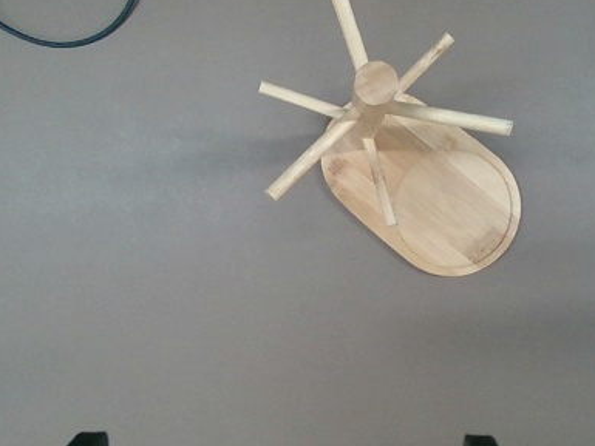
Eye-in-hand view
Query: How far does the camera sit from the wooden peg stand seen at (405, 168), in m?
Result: ~0.604 metres
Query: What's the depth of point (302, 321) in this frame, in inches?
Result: ~24.7 inches
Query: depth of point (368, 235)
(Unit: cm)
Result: ~62.0 centimetres
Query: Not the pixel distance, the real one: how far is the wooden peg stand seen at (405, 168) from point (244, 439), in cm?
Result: ~33.3 centimetres
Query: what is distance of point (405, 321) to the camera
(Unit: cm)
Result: ~62.0 centimetres
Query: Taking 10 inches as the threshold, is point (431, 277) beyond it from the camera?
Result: yes
